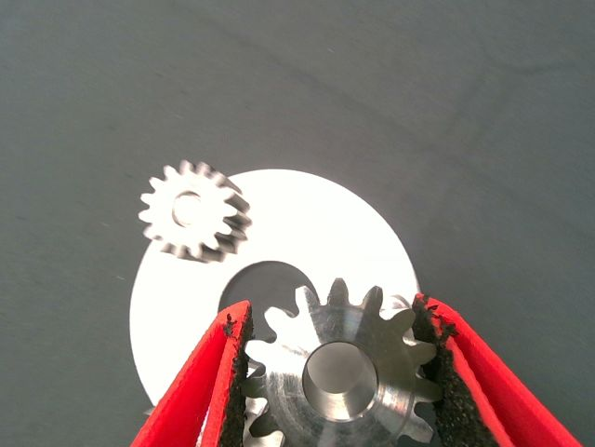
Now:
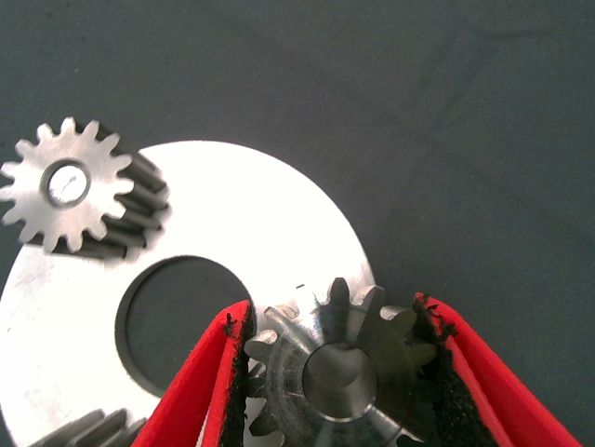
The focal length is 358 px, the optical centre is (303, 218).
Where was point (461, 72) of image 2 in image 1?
[491, 104]
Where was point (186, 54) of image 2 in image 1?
[261, 100]
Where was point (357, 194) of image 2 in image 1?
[402, 210]
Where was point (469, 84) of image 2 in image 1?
[499, 114]
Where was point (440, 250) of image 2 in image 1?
[472, 255]
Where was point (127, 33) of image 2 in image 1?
[216, 86]
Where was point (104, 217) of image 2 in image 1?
[216, 234]
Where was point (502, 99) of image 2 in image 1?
[528, 126]
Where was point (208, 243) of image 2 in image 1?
[284, 251]
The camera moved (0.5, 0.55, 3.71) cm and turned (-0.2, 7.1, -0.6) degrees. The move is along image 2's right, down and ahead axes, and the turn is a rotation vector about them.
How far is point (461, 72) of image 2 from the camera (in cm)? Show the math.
Match in image 1: (491, 104)
Lens distortion: small
Corrected for the turn = (491, 104) rotated by (0.2, -7.1, 0.6) degrees = (439, 111)
Parallax in y = 111 - 72 = 39 px
Pixels from centre = 111 - 218 = -107 px
Depth = (focal length × move down - pixels from centre × move ahead) / parallax = (358 × 0.55 - (-107) × 3.71) / 39 = (196.9 - (-396.97)) / 39 = 593.87 / 39 = 15.2 cm
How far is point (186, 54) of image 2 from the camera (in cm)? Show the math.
Match in image 1: (261, 100)
Lens distortion: small
Corrected for the turn = (261, 100) rotated by (0.2, -7.1, 0.6) degrees = (216, 95)
Parallax in y = 95 - 54 = 41 px
Pixels from centre = 95 - 218 = -123 px
Depth = (focal length × move down - pixels from centre × move ahead) / parallax = (358 × 0.55 - (-123) × 3.71) / 41 = (196.9 - (-456.33)) / 41 = 653.23 / 41 = 15.9 cm
